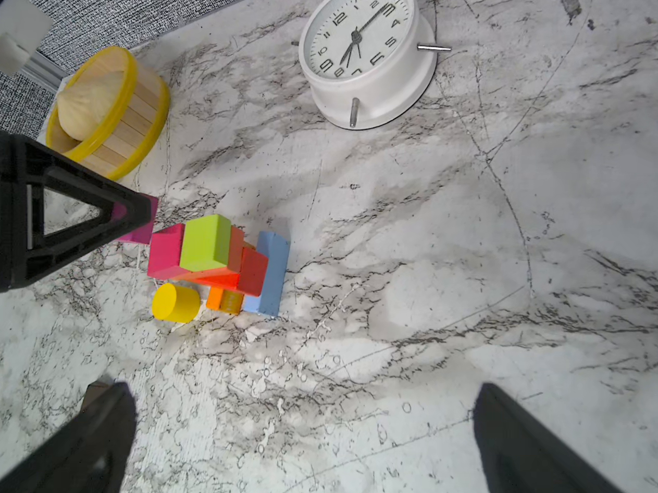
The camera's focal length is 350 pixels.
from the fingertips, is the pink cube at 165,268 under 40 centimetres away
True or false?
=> true
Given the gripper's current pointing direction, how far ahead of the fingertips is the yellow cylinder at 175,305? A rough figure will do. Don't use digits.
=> seventeen centimetres
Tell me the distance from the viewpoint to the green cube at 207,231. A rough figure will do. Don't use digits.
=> twenty-three centimetres
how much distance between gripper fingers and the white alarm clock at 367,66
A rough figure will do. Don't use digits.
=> twenty-four centimetres
